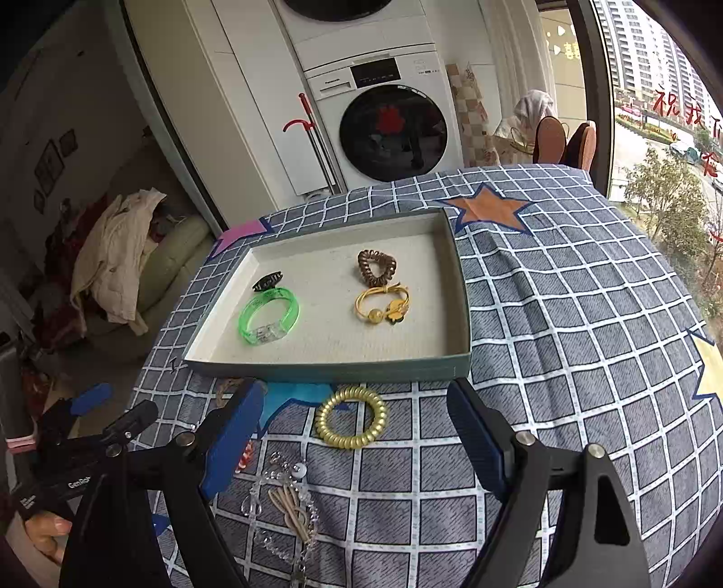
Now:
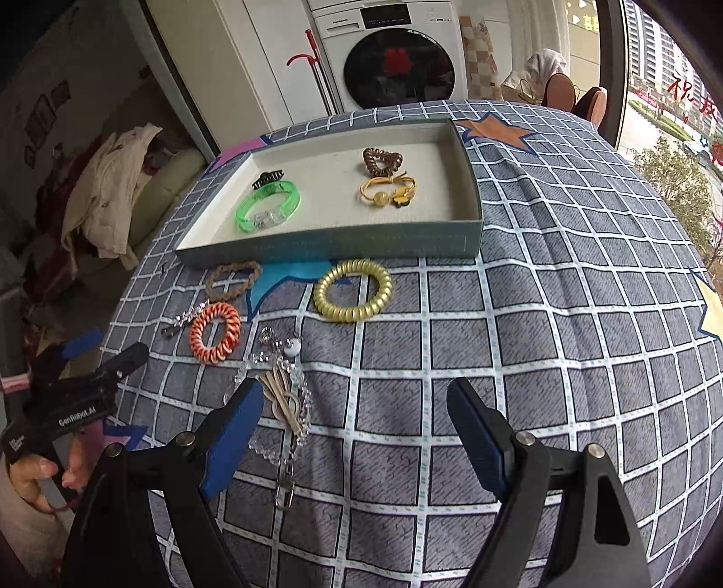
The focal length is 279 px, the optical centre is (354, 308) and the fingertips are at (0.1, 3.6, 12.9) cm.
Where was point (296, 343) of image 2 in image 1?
[302, 467]
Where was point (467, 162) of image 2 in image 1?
[460, 266]
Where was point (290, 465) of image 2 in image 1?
[302, 564]
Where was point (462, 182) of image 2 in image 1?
[455, 291]
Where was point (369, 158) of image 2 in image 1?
[364, 263]
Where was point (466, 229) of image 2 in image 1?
[456, 361]
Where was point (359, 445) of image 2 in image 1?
[358, 553]
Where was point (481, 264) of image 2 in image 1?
[471, 385]
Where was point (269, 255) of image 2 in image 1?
[273, 375]
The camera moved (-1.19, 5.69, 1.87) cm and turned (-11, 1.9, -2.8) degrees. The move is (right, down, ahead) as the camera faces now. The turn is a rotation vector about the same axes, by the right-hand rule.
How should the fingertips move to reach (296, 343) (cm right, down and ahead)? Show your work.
Same point in image 1: (302, 467)
Lens distortion: too large to triangulate
Estimated depth ≈ 18.0 cm
Right of the camera = (x - centre x) * depth / focal length = (296 - 354) * 18.0 / 279 = -3.7 cm
Down from the camera = (y - centre y) * depth / focal length = (343 - 308) * 18.0 / 279 = 2.3 cm
From the fingertips = (right, down, depth) - fingertips = (-3.7, 2.3, 18.0) - (0.1, 3.6, 12.9) = (-3.8, -1.3, 5.1) cm
Between the fingers? no
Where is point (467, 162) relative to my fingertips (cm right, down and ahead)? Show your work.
Same point in image 1: (460, 266)
Lens distortion: too large to triangulate
Estimated depth ≈ 20.8 cm
Right of the camera ≈ 10.1 cm
Down from the camera ≈ -13.1 cm
From the fingertips = (right, down, depth) - fingertips = (10.1, -13.1, 20.8) - (0.1, 3.6, 12.9) = (10.0, -16.7, 7.9) cm
Between the fingers? no
